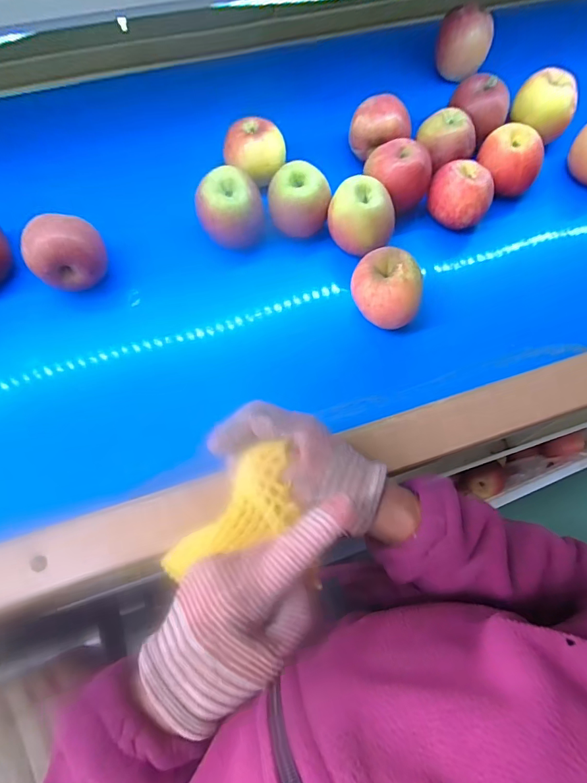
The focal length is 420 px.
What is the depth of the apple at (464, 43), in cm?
57.9
